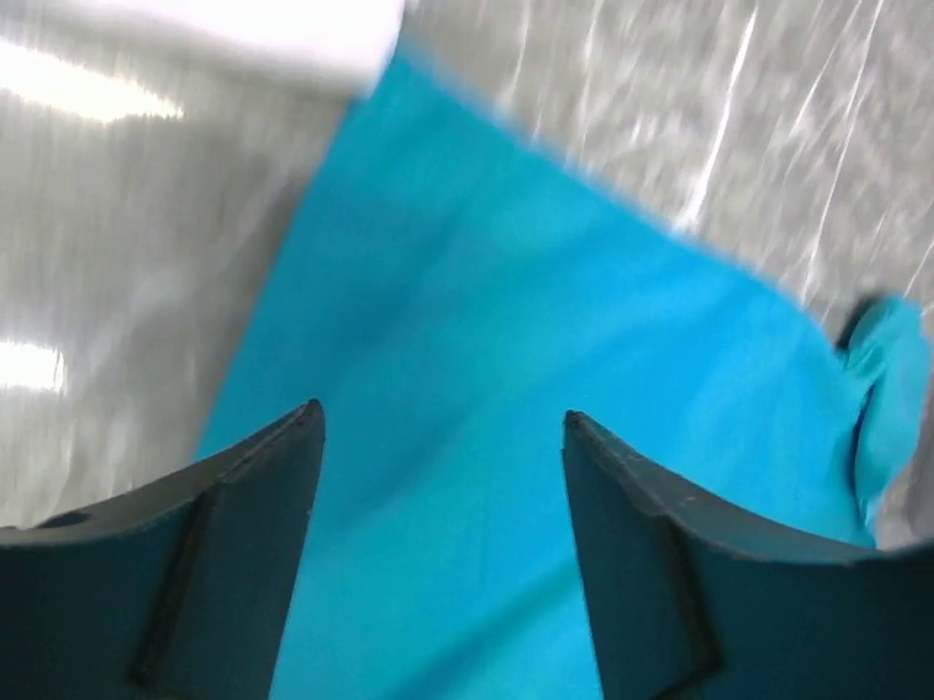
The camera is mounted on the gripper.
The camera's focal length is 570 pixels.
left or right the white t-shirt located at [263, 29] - left
